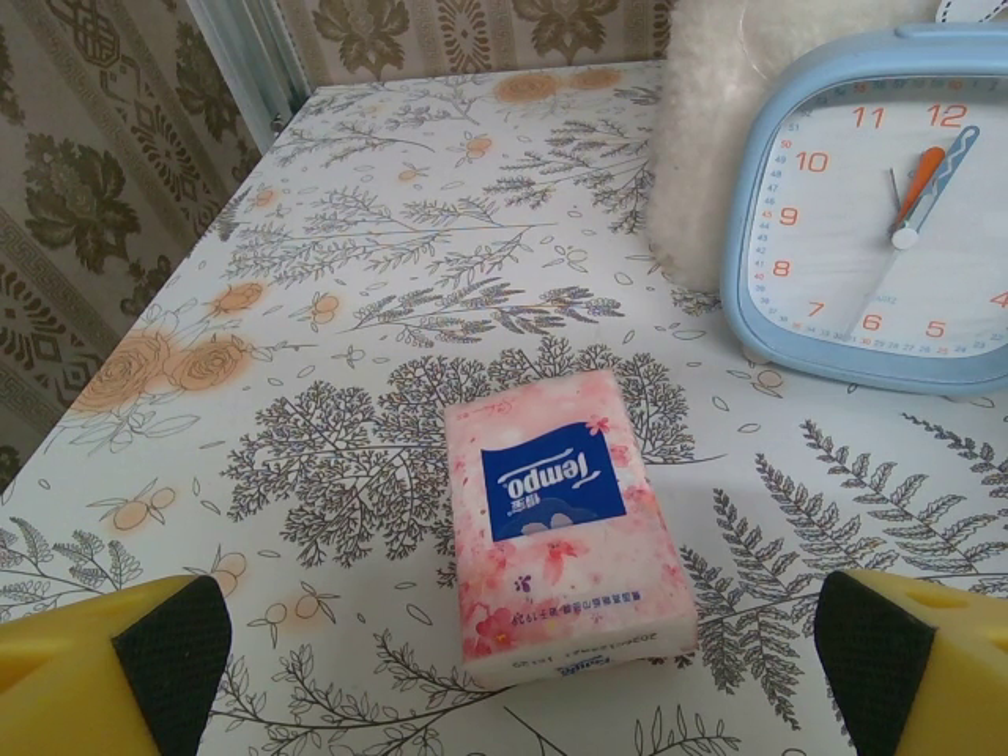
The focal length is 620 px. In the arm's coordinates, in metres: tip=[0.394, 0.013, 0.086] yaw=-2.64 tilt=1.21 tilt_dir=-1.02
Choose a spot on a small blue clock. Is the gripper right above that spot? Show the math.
Small blue clock: pixel (882, 221)
Going straight down, the gripper lands at: (559, 725)
Gap right in the image: about 0.097 m
Gap up in the image: about 0.103 m
Image right, in the arm's axes = (cos(yaw), sin(yaw)) = (cos(-2.64), sin(-2.64)) = (-0.877, -0.481)
Image up, in the arm's axes = (-sin(yaw), cos(yaw)) = (0.481, -0.877)
Move = gap right * image right + gap up * image up = 0.097 * (-0.877, -0.481) + 0.103 * (0.481, -0.877) = (-0.036, -0.137) m
New position = tip + move = (0.394, 0.013) + (-0.036, -0.137) = (0.358, -0.124) m
Distance to move = sqrt((-0.036)^2 + (-0.137)^2) = 0.142 m
Lined up (within 0.02 m)? 0.142 >= 0.02, so no
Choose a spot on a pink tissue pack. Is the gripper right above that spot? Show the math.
Pink tissue pack: pixel (559, 528)
Going straight down, the gripper lands at: (559, 725)
Gap right in the image: about 0.004 m
Gap up in the image: about 0.035 m
Image right, in the arm's axes = (cos(yaw), sin(yaw)) = (cos(-2.64), sin(-2.64)) = (-0.877, -0.481)
Image up, in the arm's axes = (-sin(yaw), cos(yaw)) = (0.481, -0.877)
Move = gap right * image right + gap up * image up = 0.004 * (-0.877, -0.481) + 0.035 * (0.481, -0.877) = (0.013, -0.033) m
New position = tip + move = (0.394, 0.013) + (0.013, -0.033) = (0.407, -0.020) m
Distance to move = sqrt(0.013^2 + (-0.033)^2) = 0.035 m
Lined up (within 0.02 m)? 0.035 >= 0.02, so no
